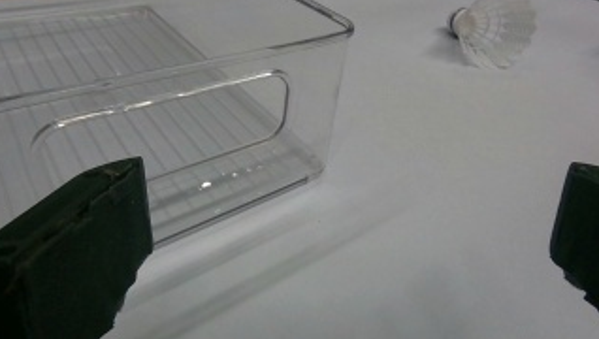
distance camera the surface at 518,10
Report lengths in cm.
Roughly 33.2 cm from the viewpoint.
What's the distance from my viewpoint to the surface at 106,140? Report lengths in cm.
Estimated at 21.5 cm.
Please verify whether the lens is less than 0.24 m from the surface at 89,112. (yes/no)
yes
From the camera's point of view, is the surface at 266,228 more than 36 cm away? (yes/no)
no
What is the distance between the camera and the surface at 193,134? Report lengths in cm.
Depth: 22.6 cm.
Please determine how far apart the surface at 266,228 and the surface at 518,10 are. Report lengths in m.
Around 0.296 m.
